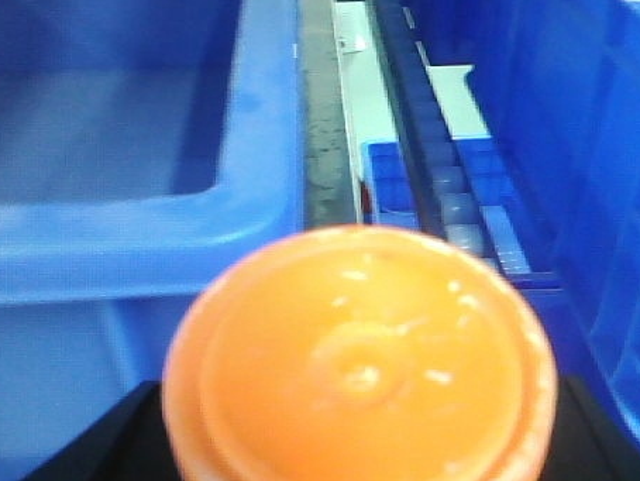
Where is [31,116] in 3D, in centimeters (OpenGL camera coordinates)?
(-21.2, 9.1, -52.4)

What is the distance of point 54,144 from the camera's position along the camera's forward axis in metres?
0.49

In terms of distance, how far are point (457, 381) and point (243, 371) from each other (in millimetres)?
26

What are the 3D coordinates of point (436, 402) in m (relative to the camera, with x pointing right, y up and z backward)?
(0.013, -0.019, -0.081)

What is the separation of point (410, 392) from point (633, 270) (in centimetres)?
24.6

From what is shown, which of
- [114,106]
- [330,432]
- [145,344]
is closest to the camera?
[330,432]

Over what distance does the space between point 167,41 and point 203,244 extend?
0.45 metres

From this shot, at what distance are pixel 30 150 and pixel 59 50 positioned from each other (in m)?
0.12

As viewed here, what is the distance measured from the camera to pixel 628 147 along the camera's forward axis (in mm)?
294

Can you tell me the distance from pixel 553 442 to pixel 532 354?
0.044 feet

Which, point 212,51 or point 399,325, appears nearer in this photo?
point 399,325

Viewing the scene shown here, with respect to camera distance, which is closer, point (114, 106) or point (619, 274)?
point (619, 274)

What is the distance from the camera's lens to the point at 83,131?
1.655 ft

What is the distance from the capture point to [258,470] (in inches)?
3.02

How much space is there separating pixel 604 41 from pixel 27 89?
43.2cm

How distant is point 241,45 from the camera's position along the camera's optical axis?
209 mm

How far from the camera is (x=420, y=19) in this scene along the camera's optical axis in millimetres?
633

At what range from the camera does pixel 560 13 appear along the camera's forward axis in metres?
0.36

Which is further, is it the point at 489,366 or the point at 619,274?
the point at 619,274

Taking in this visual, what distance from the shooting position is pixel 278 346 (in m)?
0.09

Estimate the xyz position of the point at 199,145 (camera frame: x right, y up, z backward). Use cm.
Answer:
(-8.3, 6.5, -48.3)

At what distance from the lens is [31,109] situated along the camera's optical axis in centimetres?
53.1

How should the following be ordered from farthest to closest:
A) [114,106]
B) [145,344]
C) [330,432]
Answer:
1. [114,106]
2. [145,344]
3. [330,432]
